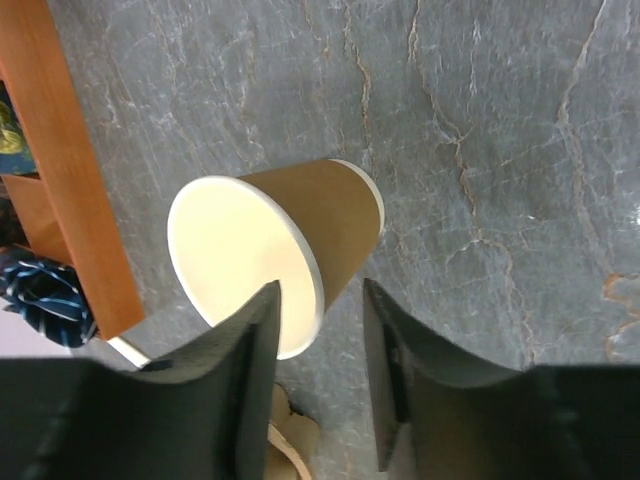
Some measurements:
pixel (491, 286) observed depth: 8.3 in.
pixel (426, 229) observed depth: 8.5 in.
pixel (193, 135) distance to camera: 11.2 in.
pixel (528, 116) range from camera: 6.7 in.
